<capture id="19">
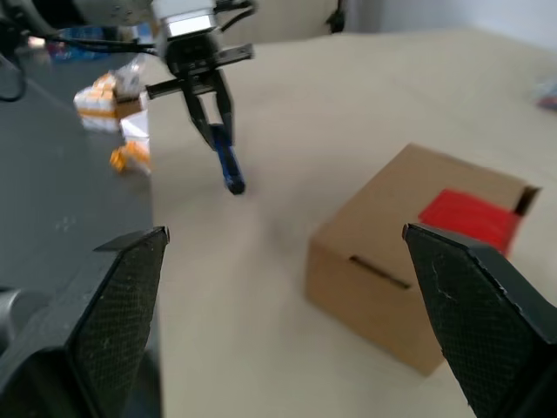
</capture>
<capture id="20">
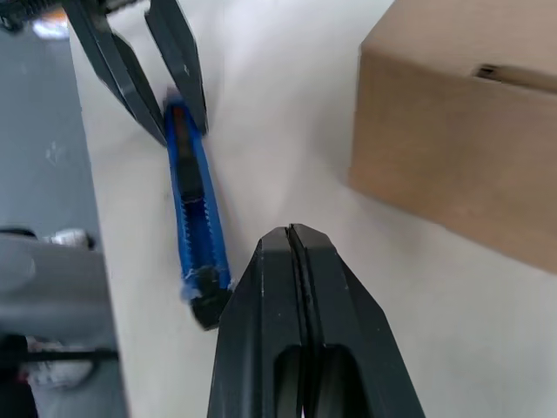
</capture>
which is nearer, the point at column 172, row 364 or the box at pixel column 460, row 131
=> the box at pixel column 460, row 131
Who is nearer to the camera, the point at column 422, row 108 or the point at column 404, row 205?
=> the point at column 422, row 108
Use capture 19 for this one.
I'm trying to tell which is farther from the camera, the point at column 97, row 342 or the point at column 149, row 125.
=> the point at column 149, row 125
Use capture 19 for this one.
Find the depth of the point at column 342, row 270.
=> 8 inches
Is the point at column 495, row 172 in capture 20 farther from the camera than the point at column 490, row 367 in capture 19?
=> yes
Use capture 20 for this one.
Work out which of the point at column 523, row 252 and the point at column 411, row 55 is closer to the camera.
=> the point at column 411, row 55
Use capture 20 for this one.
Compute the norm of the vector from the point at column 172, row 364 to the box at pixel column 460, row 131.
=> 5 inches
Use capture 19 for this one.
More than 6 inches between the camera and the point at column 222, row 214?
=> yes
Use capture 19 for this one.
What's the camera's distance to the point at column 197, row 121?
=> 12 inches
